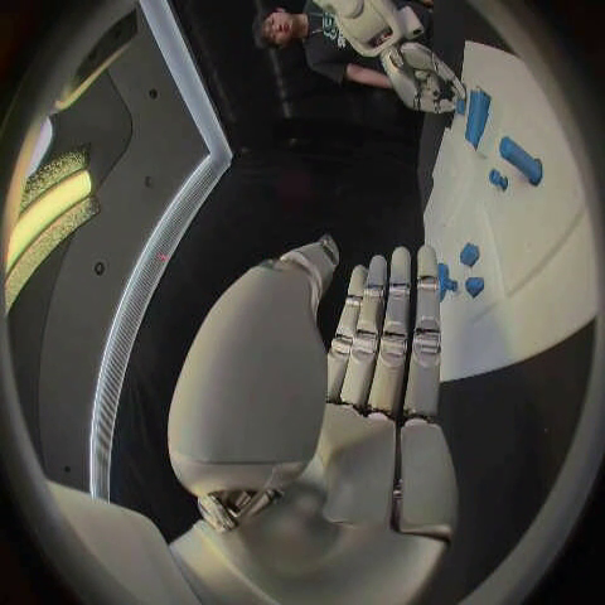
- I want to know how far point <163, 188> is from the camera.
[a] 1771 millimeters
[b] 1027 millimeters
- b
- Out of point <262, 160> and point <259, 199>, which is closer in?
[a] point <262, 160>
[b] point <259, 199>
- b
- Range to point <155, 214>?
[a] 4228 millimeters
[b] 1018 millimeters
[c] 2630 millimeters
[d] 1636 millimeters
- b
